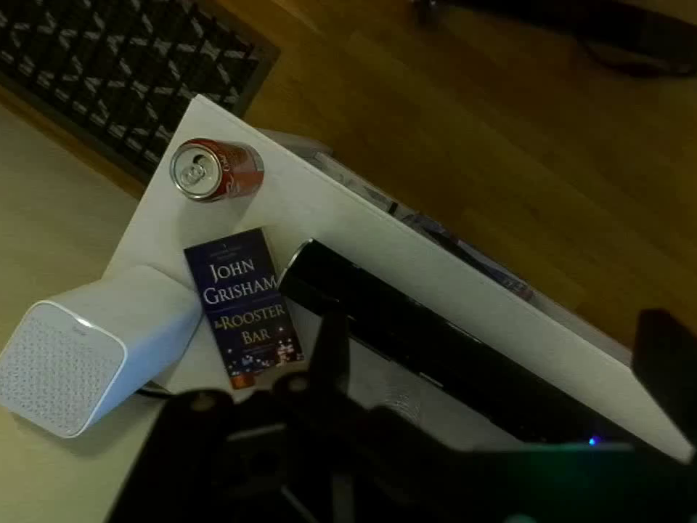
Could you estimate how far the spot at <692, 58> is from the camera?
1) 60.4 cm
2) 96.6 cm
=> 2
Can you tell if the spot at <59, 391> is more than 94 cm away from the camera?
1) Yes
2) No
=> 2
Camera distance of the spot at <76, 88>?
1) 144.7 cm
2) 41.3 cm
3) 77.3 cm
=> 1
What distance separates the spot at <477, 63> from the spot at <91, 48>?
1) 20.2 cm
2) 97.5 cm
3) 44.4 cm
4) 9.2 cm
=> 2
